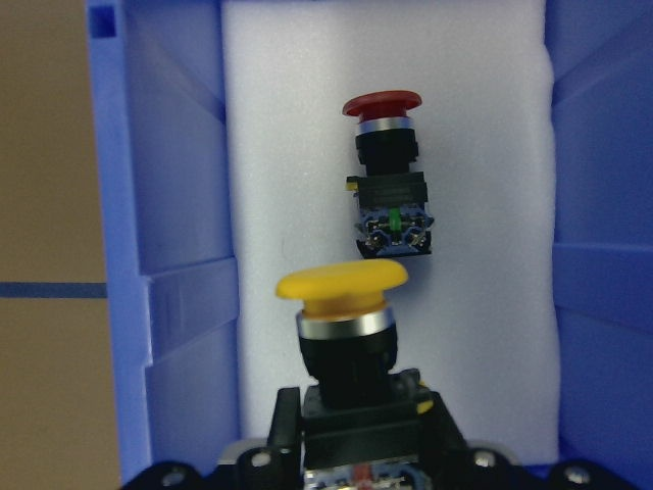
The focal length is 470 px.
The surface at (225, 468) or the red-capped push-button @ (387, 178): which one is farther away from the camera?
The red-capped push-button @ (387, 178).
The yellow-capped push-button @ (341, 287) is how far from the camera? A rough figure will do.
Approx. 5 inches.
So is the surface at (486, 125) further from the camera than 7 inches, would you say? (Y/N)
Y.
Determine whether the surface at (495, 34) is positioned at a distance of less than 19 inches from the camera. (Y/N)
Y.
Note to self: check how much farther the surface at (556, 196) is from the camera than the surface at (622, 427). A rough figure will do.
Approx. 2 inches.
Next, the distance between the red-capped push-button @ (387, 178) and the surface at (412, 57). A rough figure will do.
Approx. 3 inches.
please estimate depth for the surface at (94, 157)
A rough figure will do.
Approx. 11 inches.
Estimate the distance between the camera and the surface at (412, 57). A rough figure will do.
Approx. 10 inches.
